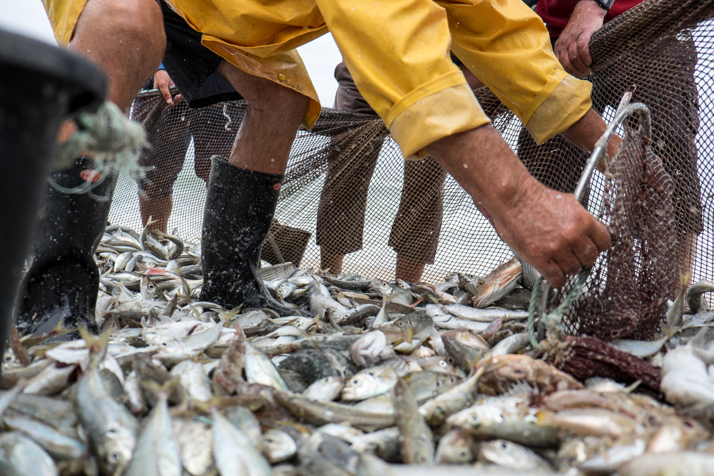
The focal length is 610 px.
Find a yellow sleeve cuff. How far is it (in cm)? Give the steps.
Location: (435, 118)
Endpoints: (392, 135), (478, 101)
Apparent span = √((478 − 392)² + (135 − 101)²) = 92 px
Real span ≈ 13.9 cm
Depth = focal length × real span ÷ apparent span = 610 × 13.9 ÷ 92 = 92.2 cm
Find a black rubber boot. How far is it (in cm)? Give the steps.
Location: (66, 251)
Endpoints: (46, 332), (88, 157)
Apparent span = √((88 − 46)² + (332 − 157)²) = 180 px
Real span ≈ 32.3 cm
Depth = focal length × real span ÷ apparent span = 610 × 32.3 ÷ 180 = 109.5 cm
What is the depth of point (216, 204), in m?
1.421
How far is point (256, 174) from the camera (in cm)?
140.4
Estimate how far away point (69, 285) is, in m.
1.109
